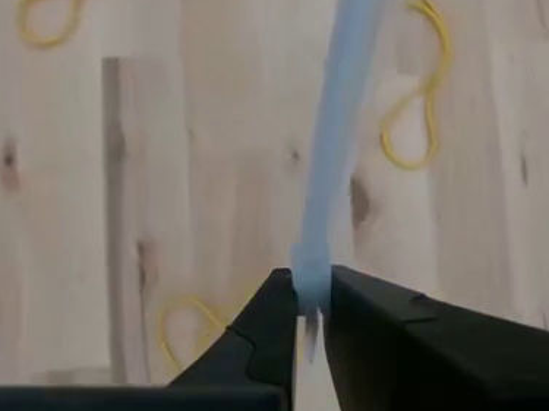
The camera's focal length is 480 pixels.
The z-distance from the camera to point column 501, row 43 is 27.3 centimeters.
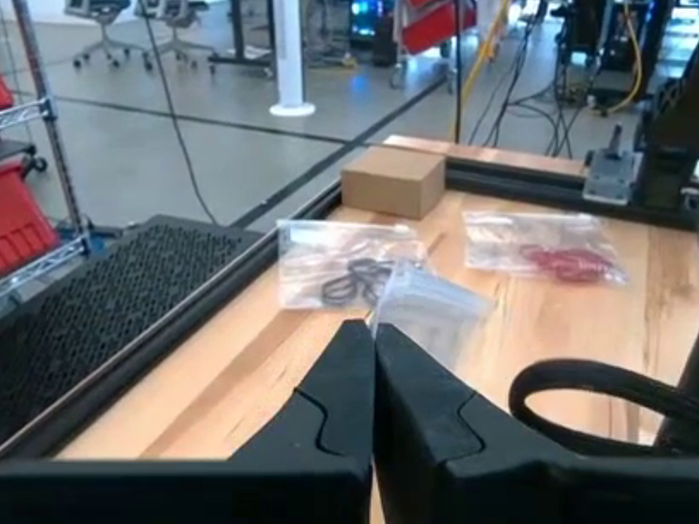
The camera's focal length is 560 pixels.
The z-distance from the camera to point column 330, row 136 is 339.0 centimeters.
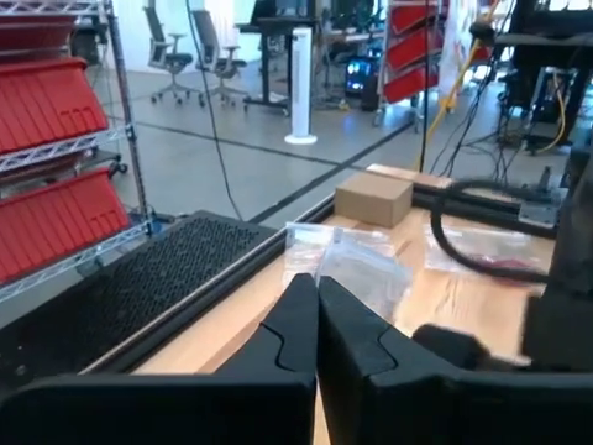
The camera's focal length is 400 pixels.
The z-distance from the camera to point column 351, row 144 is 381.8 centimeters.
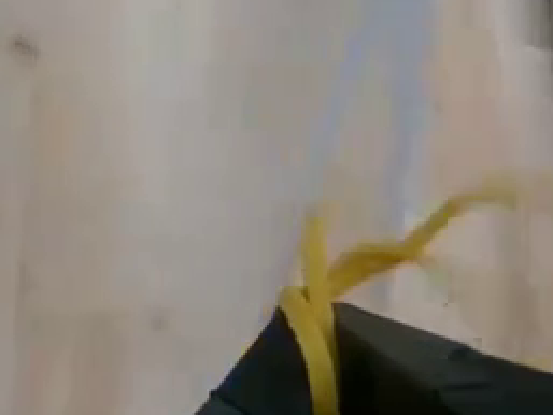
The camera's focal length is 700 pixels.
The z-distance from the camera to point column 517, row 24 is 44.4 centimeters.
